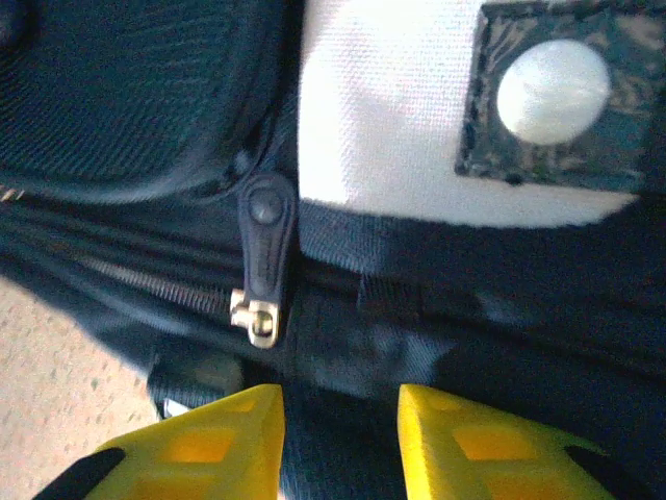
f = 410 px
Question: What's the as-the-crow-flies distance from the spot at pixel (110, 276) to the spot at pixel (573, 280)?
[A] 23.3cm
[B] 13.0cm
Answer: B

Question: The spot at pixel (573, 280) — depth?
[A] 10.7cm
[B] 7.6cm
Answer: B

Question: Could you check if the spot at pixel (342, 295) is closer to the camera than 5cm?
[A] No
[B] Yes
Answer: A

